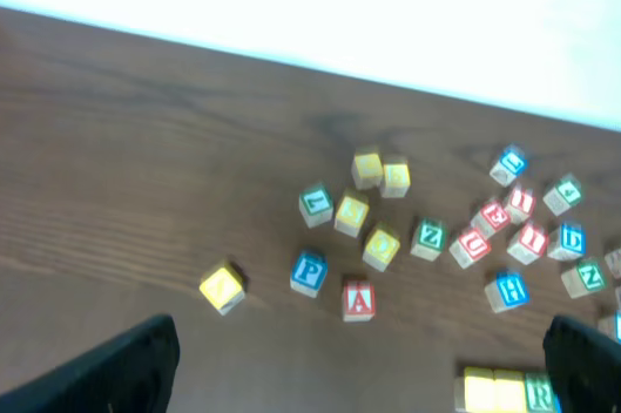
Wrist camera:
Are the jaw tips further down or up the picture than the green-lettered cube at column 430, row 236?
down
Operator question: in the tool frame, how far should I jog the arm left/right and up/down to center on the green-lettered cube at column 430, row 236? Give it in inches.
3.1 to the right, then 5.9 down
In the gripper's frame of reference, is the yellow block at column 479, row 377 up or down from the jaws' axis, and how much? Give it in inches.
9.4 down
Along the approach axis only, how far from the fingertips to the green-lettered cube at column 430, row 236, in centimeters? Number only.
29.5
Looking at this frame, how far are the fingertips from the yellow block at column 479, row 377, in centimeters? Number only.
32.3
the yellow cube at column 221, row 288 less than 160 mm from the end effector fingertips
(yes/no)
no
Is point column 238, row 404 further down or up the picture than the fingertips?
down
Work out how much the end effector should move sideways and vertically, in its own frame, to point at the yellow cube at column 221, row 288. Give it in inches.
5.2 to the left, then 6.5 down
